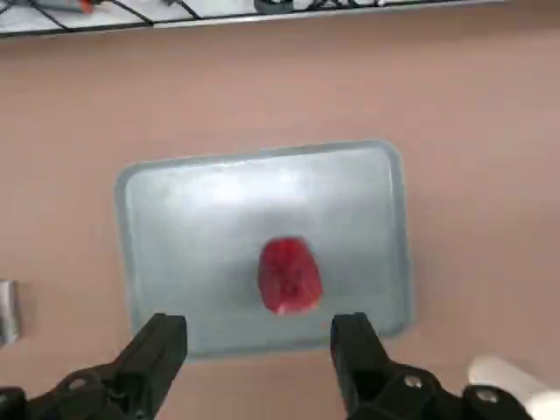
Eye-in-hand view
depth from camera for the red apple near (289, 274)
[cm] That's 36.1 cm.
What's the depth to point (248, 160)? [cm] Around 41.4 cm.
How far off is the gray tray near (175, 210) from whoever took this picture? [cm] About 41.6 cm.
